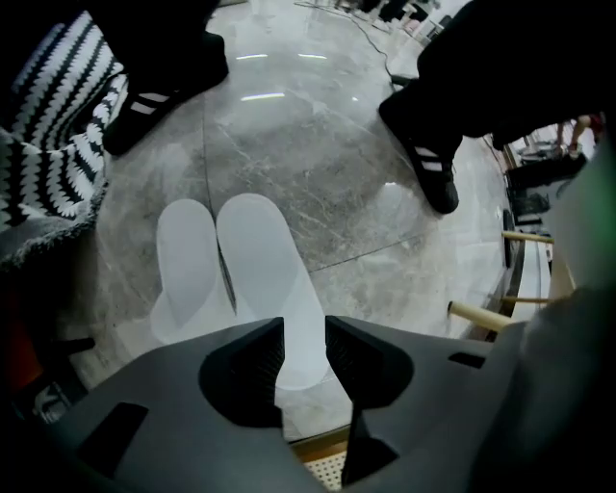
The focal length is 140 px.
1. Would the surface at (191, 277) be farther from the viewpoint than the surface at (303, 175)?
no
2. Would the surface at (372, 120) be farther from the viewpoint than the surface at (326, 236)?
yes
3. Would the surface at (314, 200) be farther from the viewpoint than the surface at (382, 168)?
no
